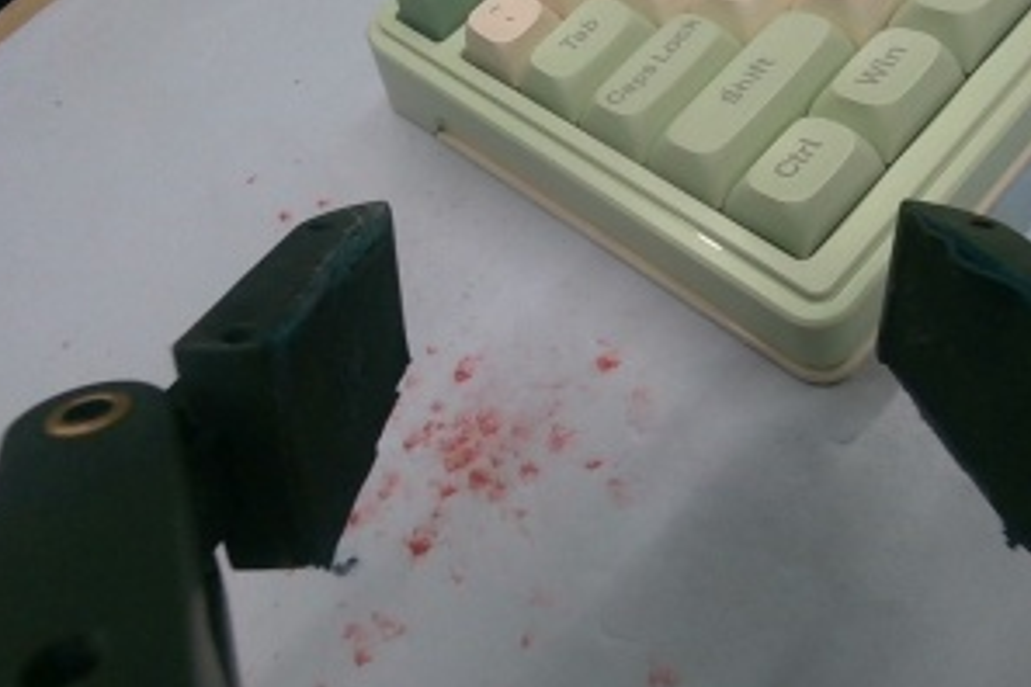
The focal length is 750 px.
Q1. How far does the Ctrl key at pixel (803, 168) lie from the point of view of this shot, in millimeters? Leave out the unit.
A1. 124

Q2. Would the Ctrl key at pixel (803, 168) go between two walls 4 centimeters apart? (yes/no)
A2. Yes.

